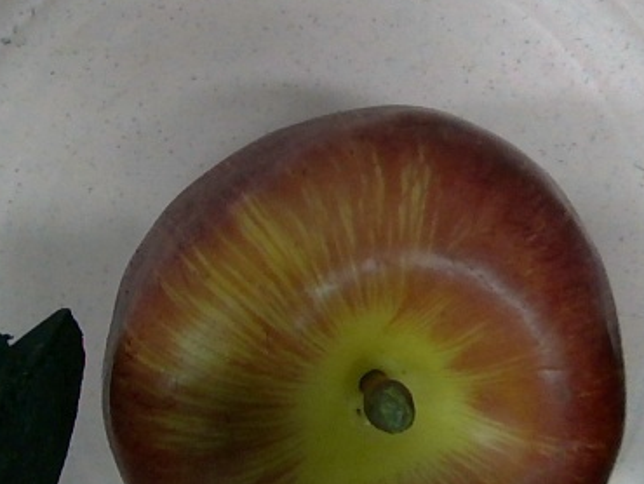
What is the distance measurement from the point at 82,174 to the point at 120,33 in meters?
0.032

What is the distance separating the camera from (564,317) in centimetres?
8.6

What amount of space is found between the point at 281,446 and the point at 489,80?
0.362 feet

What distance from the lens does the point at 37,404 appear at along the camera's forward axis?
0.276 ft

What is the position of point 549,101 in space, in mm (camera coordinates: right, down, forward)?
(53, -33, 163)

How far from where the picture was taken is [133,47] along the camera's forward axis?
0.150 metres

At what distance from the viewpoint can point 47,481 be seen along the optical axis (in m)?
0.090

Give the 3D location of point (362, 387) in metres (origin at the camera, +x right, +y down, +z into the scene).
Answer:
(0.005, 0.017, 0.084)

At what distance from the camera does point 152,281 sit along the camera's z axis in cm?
9.0

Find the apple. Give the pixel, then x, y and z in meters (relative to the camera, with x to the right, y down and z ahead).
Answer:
[364, 373], at (0.005, 0.016, 0.085)

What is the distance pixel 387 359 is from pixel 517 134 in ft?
0.315

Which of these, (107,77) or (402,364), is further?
(107,77)

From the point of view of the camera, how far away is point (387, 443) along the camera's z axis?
0.086 m

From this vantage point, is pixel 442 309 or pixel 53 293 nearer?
pixel 442 309

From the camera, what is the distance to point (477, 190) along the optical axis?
86 millimetres

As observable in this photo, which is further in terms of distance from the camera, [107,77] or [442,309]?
[107,77]

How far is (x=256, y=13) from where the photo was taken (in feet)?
0.509
